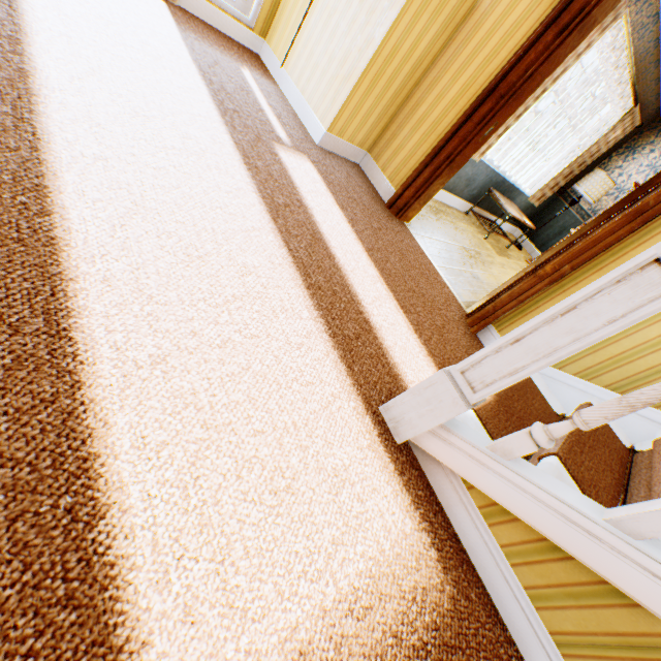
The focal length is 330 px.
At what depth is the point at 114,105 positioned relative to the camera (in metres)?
1.83

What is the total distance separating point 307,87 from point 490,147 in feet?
8.61

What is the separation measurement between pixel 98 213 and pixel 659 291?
201 cm

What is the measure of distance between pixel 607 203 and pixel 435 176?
19.1 ft

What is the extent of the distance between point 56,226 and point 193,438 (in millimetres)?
945

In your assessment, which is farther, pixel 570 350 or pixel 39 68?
pixel 39 68

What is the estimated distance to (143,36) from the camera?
249cm

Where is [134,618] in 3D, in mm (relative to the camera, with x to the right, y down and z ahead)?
(-468, 688, 790)

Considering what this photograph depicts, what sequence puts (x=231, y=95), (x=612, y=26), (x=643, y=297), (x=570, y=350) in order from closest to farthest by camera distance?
(x=643, y=297)
(x=570, y=350)
(x=231, y=95)
(x=612, y=26)

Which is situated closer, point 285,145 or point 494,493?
point 494,493

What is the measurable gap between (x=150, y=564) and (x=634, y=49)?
22.8 feet

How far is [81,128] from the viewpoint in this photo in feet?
5.20

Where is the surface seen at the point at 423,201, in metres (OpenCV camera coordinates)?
(0.98, -1.35, 3.48)

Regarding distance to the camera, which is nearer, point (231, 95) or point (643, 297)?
point (643, 297)

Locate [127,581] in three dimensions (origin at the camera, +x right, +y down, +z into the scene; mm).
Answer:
(-502, 622, 817)

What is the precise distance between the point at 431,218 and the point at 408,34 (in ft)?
6.53

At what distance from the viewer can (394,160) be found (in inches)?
139

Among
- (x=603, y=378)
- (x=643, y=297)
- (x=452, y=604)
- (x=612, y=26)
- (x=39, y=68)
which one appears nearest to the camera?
(x=643, y=297)

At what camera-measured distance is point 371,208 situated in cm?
329

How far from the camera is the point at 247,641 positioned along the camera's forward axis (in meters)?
0.89

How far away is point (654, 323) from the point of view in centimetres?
222

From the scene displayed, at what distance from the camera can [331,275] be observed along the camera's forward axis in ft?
7.07

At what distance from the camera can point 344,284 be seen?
86.1 inches
